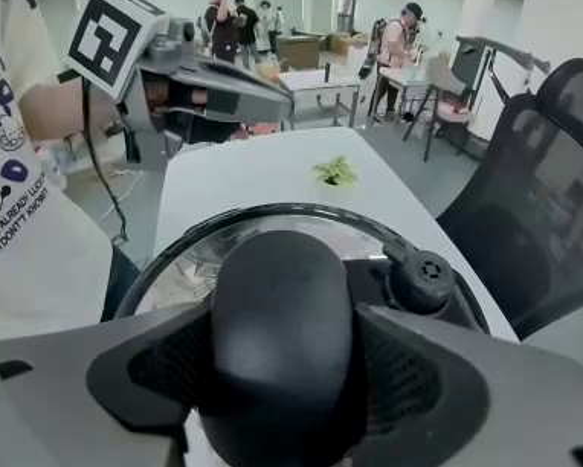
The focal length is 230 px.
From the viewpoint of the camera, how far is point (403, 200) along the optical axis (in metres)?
0.52

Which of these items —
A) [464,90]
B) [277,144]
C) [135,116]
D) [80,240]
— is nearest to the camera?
[135,116]

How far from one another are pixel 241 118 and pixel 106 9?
4.82 inches

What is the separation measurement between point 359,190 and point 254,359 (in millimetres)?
500

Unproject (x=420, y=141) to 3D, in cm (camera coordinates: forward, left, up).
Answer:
(221.0, -143.6, 97.0)

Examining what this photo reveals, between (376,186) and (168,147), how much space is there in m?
0.49

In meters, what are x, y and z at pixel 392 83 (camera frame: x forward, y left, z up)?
(2.147, -1.184, 1.669)

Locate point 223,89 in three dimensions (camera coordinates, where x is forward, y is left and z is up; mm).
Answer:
(138, 48, 100)

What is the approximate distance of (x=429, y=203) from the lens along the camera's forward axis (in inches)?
66.94

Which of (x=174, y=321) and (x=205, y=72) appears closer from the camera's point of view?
(x=174, y=321)

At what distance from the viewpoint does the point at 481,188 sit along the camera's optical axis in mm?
574

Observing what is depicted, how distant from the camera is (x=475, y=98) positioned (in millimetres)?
1641

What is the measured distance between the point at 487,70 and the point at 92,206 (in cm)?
377.2

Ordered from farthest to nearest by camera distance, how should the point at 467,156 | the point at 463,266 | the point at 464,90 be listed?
the point at 467,156
the point at 464,90
the point at 463,266

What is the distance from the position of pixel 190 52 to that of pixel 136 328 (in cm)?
20.0

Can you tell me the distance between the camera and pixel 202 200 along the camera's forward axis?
49.6 cm

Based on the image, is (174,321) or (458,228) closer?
(174,321)

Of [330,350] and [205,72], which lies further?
[205,72]

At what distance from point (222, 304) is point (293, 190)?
0.45 metres

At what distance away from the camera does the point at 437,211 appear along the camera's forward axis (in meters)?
1.65

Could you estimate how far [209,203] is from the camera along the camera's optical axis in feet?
1.61

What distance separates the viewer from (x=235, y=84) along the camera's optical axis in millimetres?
141

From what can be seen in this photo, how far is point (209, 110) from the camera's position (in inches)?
5.81
